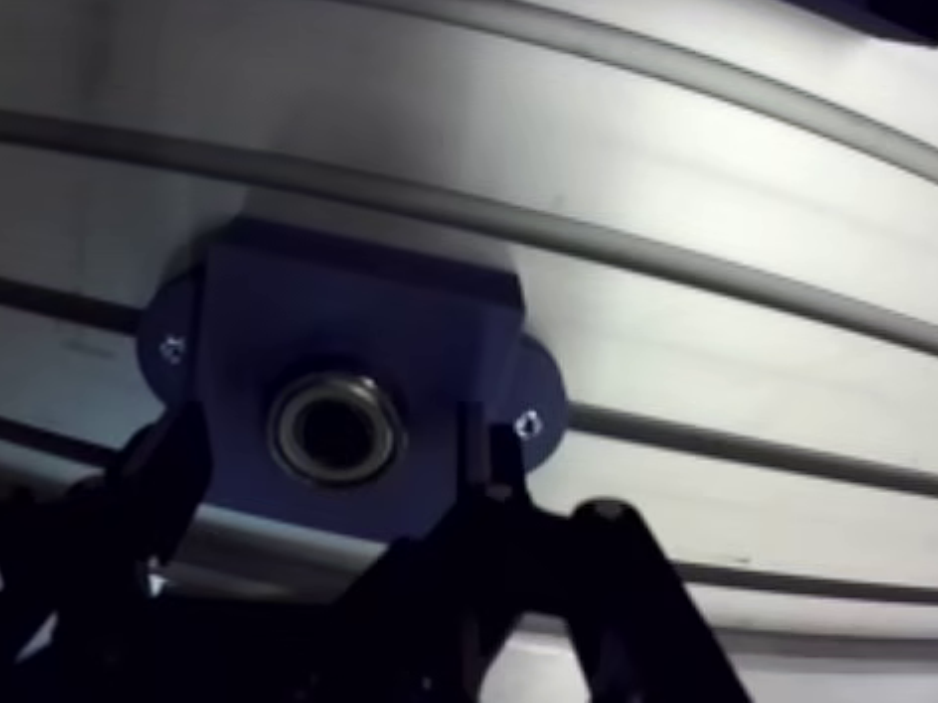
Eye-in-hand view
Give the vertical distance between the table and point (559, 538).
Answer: ~8.9 cm
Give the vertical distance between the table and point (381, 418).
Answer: ~3.4 cm
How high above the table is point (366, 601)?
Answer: ~11.3 cm
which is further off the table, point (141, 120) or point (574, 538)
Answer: point (574, 538)
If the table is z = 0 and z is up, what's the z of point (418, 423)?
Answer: ~2.5 cm
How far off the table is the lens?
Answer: ~18.6 cm
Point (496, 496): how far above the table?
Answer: ~8.1 cm
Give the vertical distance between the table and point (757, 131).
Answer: ~0.0 cm
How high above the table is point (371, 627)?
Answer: ~11.9 cm
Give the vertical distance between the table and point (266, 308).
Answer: ~2.4 cm
